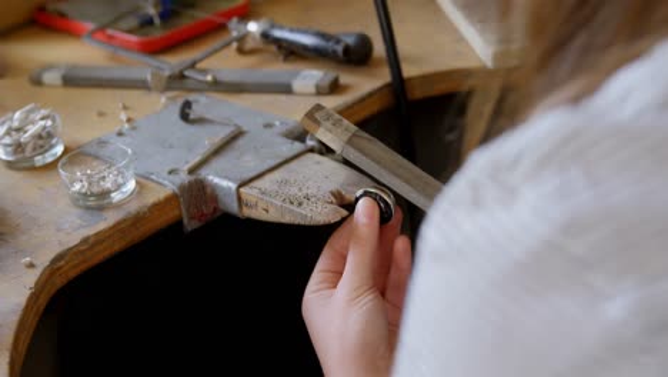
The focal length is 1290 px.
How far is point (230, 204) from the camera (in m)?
1.071
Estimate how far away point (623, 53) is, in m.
0.719
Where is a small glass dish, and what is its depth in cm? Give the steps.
Pixel: (99, 174)
Endpoints: (62, 177), (133, 170)
Size in the image = √((133 − 62)² + (177 − 170)²) = 71 px
Real size ≈ 6.0 cm
Distance from the camera = focal length × real size ÷ size in the image = 1290 × 6.0 ÷ 71 = 109.0 cm
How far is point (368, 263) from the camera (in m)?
0.965
